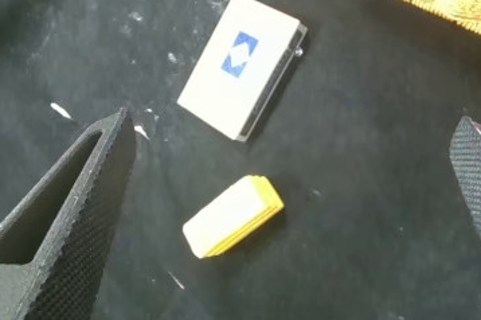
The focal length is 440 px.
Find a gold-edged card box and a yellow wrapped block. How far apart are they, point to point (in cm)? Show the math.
Gold-edged card box: pixel (242, 66), depth ≈ 32.8 cm
Yellow wrapped block: pixel (233, 217), depth ≈ 30.0 cm
Offset in the image plane ≈ 10.9 cm
Depth offset = 32.8 - 30.0 = 2.8 cm
Total distance = sqrt(offset in the image plane^2 + depth offset^2) = sqrt(10.9^2 + 2.8^2) = 11.3 cm
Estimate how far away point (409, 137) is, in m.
0.28
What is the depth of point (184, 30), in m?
0.37
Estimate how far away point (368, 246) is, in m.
0.29
